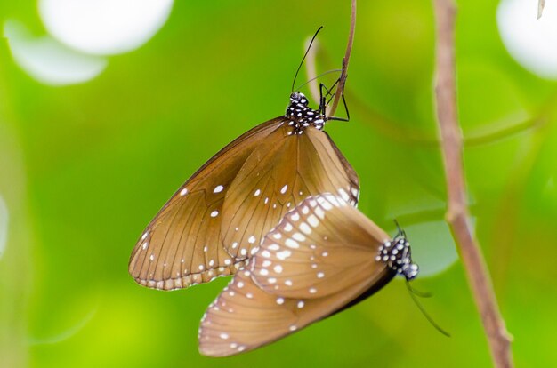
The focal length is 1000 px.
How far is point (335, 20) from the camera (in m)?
0.28
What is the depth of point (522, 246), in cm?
28.8
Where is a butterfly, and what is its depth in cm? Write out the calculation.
Location: (241, 198)
Edge pixels: (136, 280), (337, 118)
Size in pixels = sqrt((337 - 136)**2 + (280 - 118)**2) = 258 px
Physical size ~ 5.2 cm
Depth = focal length * physical size / size in pixels = 1000 * 5.2 / 258 = 20.2 cm
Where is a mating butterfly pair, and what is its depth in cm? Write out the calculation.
Location: (273, 228)
Edge pixels: (145, 284), (356, 196)
Size in pixels = sqrt((356 - 145)**2 + (284 - 196)**2) = 229 px
Physical size ~ 4.4 cm
Depth = focal length * physical size / size in pixels = 1000 * 4.4 / 229 = 19.2 cm
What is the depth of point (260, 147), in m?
0.21
